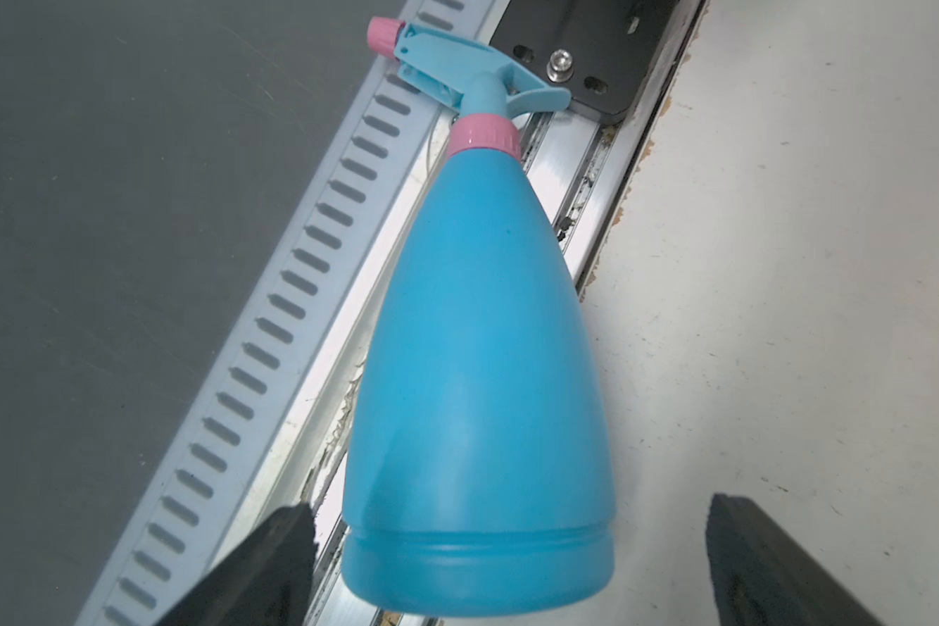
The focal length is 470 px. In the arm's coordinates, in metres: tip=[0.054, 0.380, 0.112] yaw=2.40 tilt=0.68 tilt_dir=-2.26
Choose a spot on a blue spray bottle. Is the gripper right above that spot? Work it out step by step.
Blue spray bottle: at (439, 558)
Spot straight below the gripper: (491, 493)
Error right in the picture ≈ -0.012 m
Error up in the picture ≈ -0.012 m
Picture right, in the arm's axes = (cos(yaw), sin(yaw)) = (cos(2.40), sin(2.40)) = (-0.737, 0.675)
Picture up, in the arm's axes = (-sin(yaw), cos(yaw)) = (-0.675, -0.737)
Move = error right * picture right + error up * picture up = -0.012 * (-0.737, 0.675) + (-0.012) * (-0.675, -0.737) = (0.017, 0.001) m
New position = tip + move = (0.054, 0.380) + (0.017, 0.001) = (0.071, 0.381) m
Distance to move = sqrt(0.017^2 + 0.001^2) = 0.017 m
Lined up (within 0.02 m)? 0.017 < 0.02, so yes
